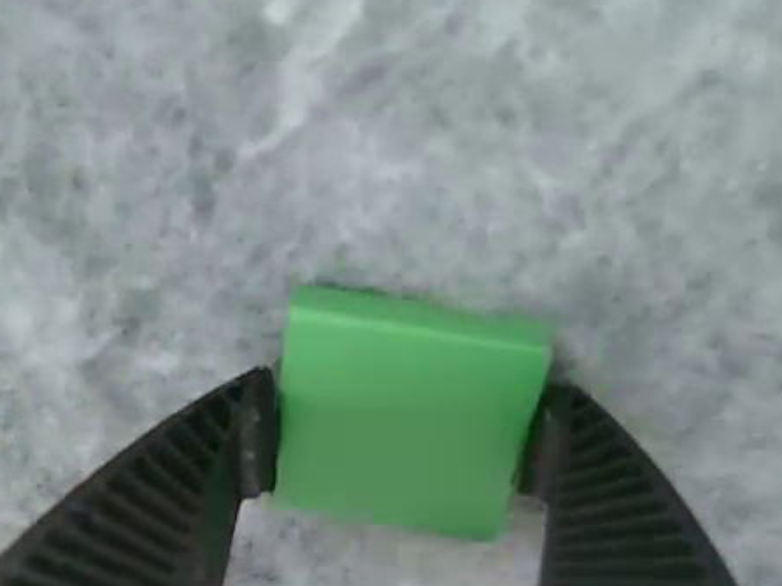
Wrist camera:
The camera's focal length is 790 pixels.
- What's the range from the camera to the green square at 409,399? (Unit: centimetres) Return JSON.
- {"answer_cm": 10.8}
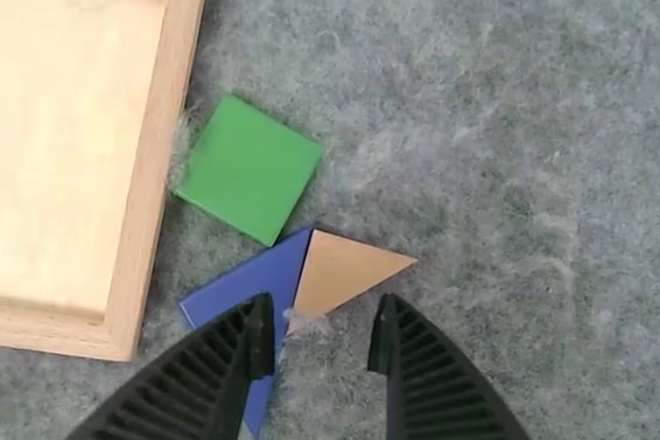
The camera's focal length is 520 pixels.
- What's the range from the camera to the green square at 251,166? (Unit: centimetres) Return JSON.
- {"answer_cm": 16.4}
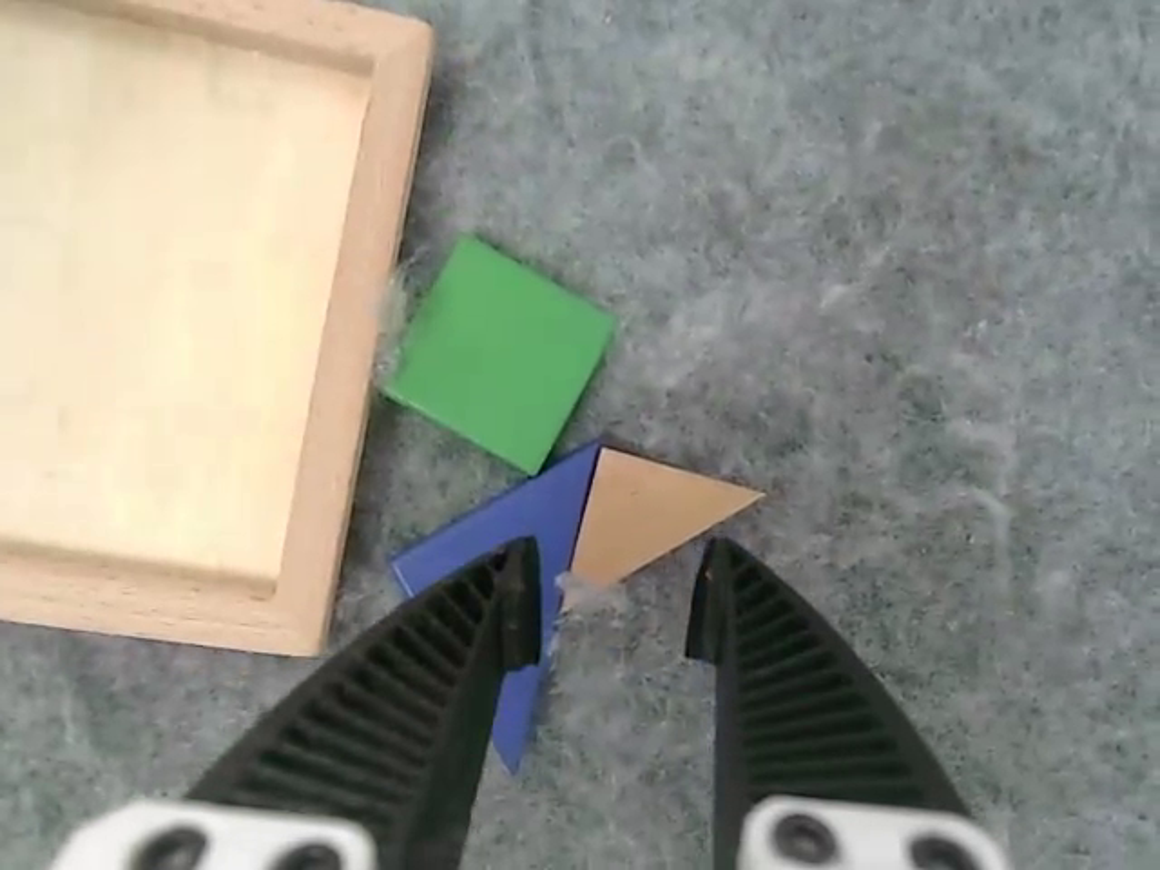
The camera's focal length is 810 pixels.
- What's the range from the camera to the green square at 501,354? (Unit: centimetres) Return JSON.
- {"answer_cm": 16.3}
